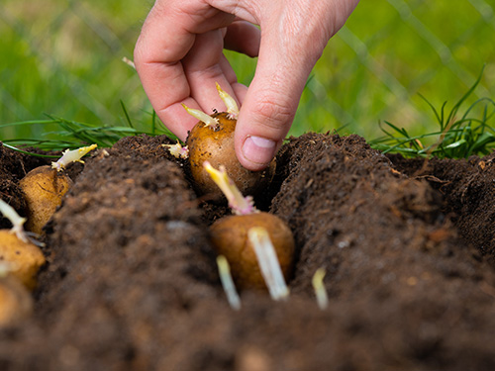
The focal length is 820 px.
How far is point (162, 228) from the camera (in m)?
0.374
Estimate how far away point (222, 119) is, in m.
0.496
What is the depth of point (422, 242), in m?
0.373
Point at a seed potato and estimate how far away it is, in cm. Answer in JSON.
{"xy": [221, 155], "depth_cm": 48.0}
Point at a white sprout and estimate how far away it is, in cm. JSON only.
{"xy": [268, 262], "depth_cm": 37.3}
